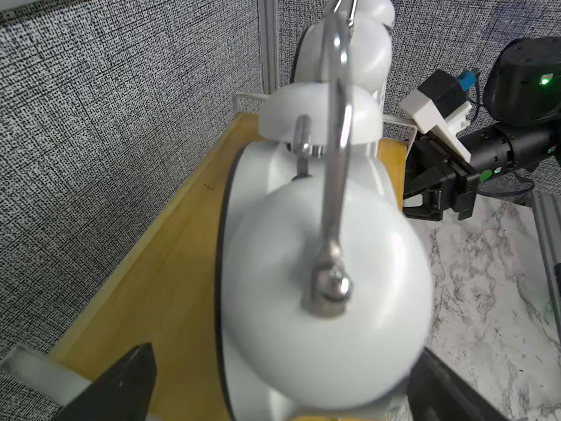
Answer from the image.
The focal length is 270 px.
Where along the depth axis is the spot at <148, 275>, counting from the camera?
19.5 centimetres.
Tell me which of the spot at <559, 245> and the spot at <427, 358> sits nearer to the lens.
The spot at <427, 358>.
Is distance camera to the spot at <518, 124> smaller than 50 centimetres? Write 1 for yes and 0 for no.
1
